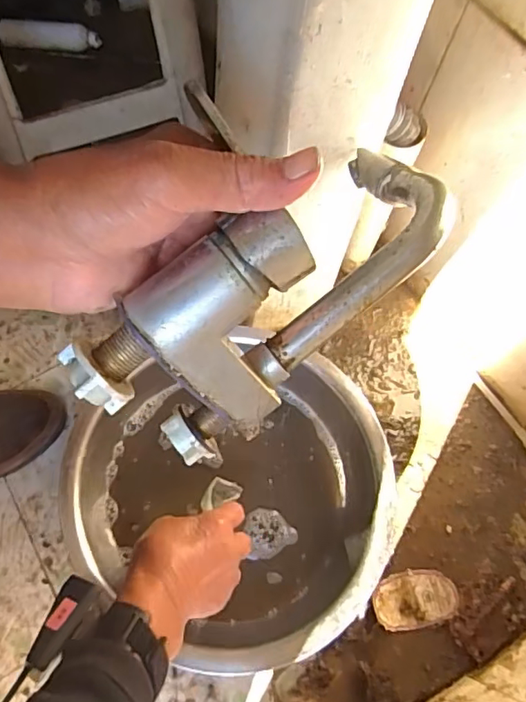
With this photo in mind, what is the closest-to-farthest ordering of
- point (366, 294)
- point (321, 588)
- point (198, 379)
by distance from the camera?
1. point (198, 379)
2. point (366, 294)
3. point (321, 588)

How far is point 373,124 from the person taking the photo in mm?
421

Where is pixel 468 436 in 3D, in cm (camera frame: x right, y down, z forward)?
(25.8, 10.7, 71.8)

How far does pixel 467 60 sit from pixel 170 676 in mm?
704

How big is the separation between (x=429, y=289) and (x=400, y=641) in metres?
0.43

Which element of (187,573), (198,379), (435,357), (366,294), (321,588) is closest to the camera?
(198,379)

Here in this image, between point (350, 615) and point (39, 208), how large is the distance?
47.8cm

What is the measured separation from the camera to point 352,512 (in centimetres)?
63.2

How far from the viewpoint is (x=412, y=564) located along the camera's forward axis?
0.65 meters

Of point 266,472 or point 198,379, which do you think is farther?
point 266,472

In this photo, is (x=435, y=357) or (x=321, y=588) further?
(x=435, y=357)

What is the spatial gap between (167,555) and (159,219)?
1.097ft

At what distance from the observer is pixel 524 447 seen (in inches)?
27.91

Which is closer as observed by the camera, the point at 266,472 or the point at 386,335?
the point at 266,472

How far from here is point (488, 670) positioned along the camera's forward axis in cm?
59.7

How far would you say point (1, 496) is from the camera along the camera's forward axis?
0.64 meters

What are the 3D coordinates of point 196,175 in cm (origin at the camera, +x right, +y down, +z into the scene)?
(-2.7, -7.0, 20.8)

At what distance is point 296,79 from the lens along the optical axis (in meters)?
0.36

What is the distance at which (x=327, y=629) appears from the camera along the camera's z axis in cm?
52.4

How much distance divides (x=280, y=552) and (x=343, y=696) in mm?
158

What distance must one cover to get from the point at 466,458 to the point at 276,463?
24.6 centimetres

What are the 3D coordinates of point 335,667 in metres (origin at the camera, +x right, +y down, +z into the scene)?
(0.075, 0.344, 0.607)

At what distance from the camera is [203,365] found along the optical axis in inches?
10.00
